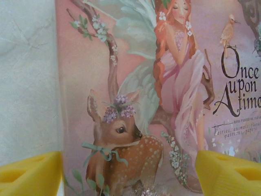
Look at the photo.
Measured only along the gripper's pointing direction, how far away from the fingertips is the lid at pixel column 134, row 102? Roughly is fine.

~1 centimetre.

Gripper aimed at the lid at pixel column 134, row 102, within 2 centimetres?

Nope.

